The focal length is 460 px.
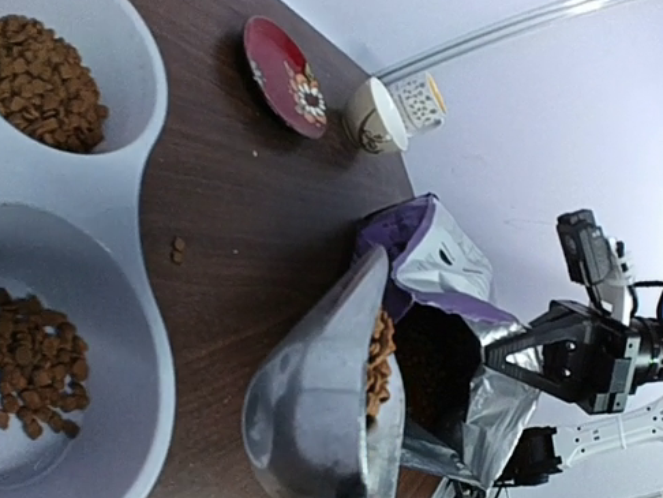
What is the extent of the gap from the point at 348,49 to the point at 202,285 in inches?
27.16

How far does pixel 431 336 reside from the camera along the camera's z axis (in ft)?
1.609

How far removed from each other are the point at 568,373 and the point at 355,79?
0.647m

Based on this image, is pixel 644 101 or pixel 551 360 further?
pixel 644 101

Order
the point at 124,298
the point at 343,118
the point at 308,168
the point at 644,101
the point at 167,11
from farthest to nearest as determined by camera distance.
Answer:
the point at 644,101 > the point at 343,118 > the point at 308,168 > the point at 167,11 > the point at 124,298

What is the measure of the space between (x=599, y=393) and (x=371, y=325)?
25.9 cm

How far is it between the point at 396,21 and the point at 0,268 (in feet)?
2.606

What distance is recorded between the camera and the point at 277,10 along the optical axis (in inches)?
22.59

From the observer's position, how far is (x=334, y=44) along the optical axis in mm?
755

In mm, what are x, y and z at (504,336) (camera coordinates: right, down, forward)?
(126, 63, 314)

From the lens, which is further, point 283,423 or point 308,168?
point 308,168

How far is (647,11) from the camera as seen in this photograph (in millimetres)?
727

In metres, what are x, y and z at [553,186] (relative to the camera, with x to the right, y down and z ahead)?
(0.427, -0.128, 0.816)

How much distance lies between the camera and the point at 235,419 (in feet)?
0.929

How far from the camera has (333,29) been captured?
29.91 inches

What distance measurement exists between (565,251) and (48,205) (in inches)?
13.07

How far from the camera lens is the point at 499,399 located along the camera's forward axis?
0.335 meters

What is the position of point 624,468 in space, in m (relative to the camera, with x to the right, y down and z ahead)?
(0.576, 0.427, 0.704)

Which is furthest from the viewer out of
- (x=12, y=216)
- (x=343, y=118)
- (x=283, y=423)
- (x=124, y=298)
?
(x=343, y=118)

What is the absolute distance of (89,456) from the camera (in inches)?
6.64

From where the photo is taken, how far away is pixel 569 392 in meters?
0.297

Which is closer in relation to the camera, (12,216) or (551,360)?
(12,216)

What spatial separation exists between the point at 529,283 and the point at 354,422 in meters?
0.830
